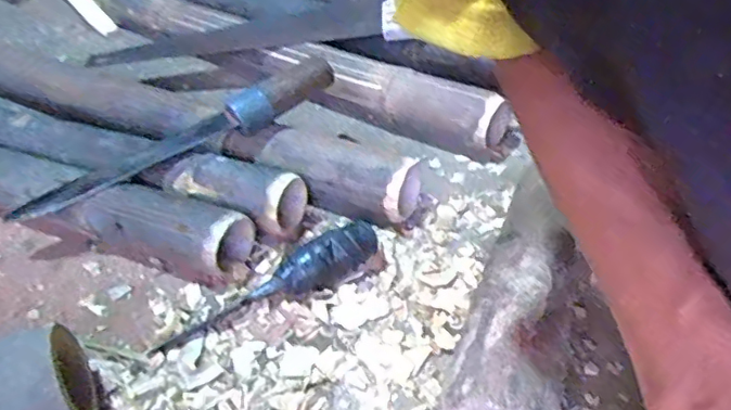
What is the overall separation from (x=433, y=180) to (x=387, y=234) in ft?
0.270

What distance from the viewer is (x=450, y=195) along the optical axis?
0.588 metres

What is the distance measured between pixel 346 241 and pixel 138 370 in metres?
0.187

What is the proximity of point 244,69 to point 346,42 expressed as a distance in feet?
0.470

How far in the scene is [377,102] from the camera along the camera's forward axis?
642mm

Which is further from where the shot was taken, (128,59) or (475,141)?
(128,59)

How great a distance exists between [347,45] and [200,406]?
449 mm

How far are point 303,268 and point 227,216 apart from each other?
7.7 centimetres

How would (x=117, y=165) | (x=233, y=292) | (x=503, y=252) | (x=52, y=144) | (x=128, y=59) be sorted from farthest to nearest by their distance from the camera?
1. (x=128, y=59)
2. (x=52, y=144)
3. (x=117, y=165)
4. (x=233, y=292)
5. (x=503, y=252)

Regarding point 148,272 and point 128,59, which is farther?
point 128,59

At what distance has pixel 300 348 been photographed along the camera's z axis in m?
0.468

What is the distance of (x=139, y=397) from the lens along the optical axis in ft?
1.450

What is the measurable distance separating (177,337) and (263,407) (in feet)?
0.321

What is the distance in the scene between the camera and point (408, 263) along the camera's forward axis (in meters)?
0.530

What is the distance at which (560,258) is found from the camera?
1.448ft

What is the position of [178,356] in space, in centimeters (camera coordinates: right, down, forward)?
(-14.2, 11.5, 46.4)

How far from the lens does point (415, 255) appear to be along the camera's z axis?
1.760ft

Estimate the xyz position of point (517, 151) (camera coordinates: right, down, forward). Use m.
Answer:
(0.155, -0.055, 0.624)

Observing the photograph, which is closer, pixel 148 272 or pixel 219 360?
pixel 219 360

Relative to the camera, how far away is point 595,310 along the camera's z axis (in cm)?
47.4

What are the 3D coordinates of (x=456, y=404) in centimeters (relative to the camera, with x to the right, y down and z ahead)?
(5.4, 12.0, 36.9)

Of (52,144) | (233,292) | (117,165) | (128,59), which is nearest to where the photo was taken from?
(233,292)

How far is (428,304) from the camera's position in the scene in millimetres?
494
